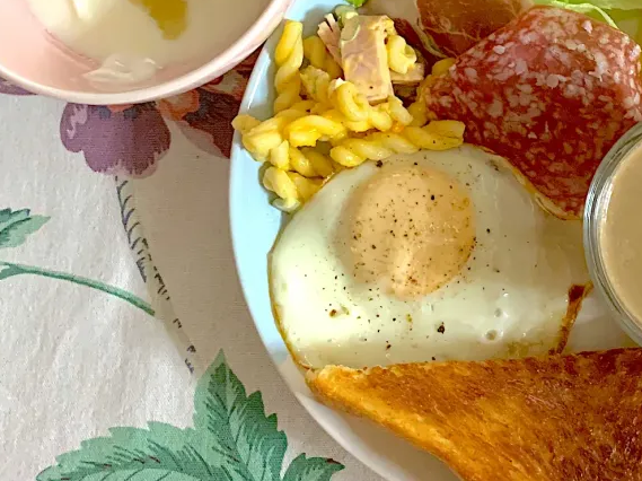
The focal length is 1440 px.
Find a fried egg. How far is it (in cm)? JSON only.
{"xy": [425, 265], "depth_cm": 50.4}
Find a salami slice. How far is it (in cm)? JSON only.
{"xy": [547, 99], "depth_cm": 50.4}
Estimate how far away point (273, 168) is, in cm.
49.8
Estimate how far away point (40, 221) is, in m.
0.52
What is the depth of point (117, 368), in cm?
51.5
